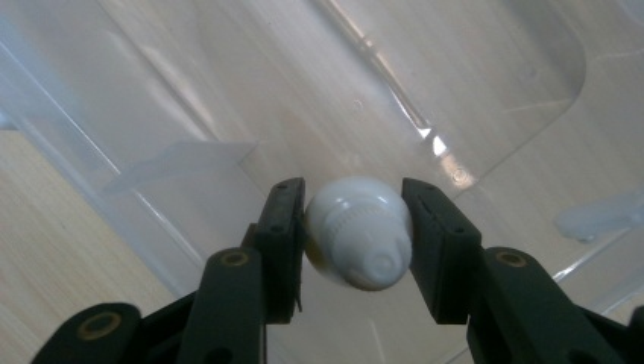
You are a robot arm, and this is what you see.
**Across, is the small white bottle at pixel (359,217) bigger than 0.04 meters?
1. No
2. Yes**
1

